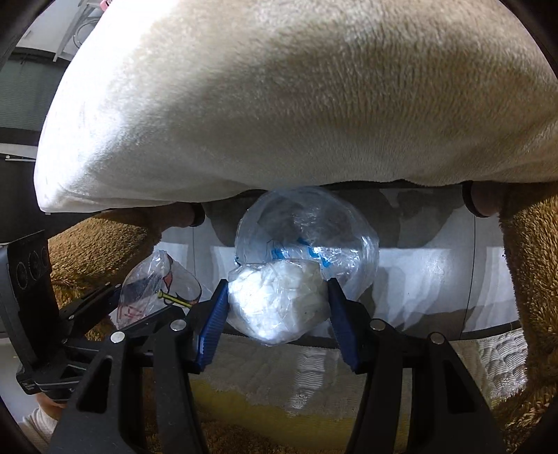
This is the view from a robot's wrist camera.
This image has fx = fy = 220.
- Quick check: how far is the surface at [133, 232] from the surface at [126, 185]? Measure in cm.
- about 24.3 centimetres
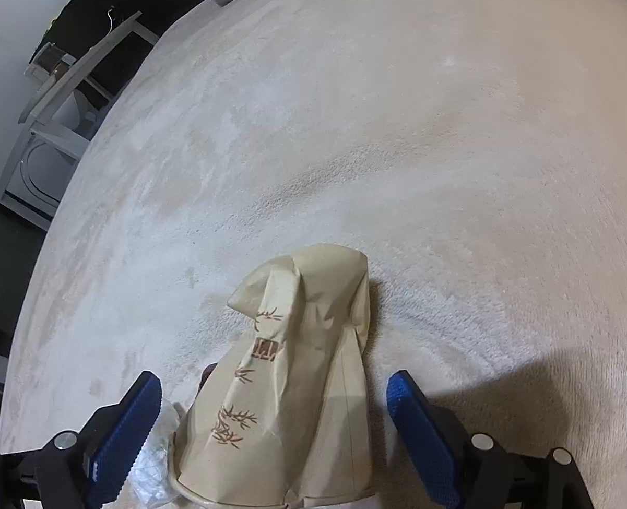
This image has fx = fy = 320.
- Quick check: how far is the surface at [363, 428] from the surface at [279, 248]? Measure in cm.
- about 10.3 centimetres
